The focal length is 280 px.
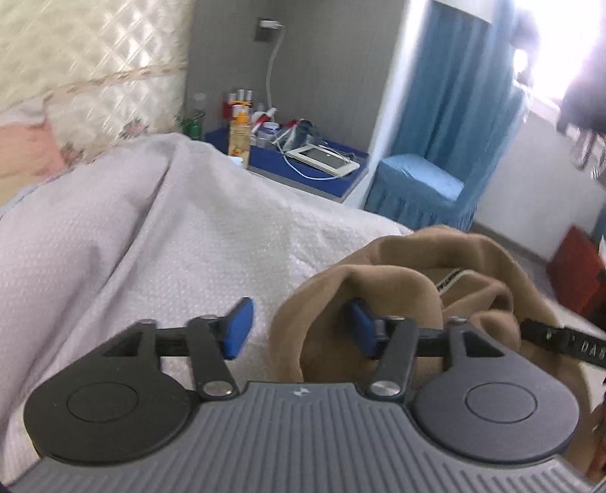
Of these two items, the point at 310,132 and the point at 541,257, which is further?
the point at 541,257

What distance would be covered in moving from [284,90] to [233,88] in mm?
197

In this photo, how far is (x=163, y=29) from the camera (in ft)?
1.484

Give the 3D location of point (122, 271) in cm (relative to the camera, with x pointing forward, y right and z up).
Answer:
(21.9, -16.5, -3.1)

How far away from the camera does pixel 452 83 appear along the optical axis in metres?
1.328

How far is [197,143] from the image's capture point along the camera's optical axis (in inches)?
14.48

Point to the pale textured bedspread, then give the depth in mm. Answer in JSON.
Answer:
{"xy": [158, 234], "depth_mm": 264}

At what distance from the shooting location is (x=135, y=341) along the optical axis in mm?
78

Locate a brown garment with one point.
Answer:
[402,288]

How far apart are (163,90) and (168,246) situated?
504 millimetres

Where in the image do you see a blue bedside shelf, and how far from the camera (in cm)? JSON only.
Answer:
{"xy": [303, 175], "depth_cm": 73.5}

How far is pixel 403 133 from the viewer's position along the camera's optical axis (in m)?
1.577

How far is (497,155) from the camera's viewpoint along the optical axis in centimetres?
83.8

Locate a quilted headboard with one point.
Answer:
(87, 65)

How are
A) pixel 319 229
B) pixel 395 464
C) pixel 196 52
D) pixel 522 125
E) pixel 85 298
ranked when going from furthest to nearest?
pixel 522 125
pixel 196 52
pixel 319 229
pixel 85 298
pixel 395 464

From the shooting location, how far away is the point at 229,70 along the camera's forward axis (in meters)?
0.757

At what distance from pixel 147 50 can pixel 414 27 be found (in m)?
0.976

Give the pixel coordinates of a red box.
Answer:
(575, 266)

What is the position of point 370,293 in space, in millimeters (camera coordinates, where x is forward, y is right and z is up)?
(133, 32, -27)

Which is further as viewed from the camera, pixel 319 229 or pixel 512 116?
pixel 512 116

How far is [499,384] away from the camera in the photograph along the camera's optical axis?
5.0 centimetres

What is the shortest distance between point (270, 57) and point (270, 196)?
0.830 m
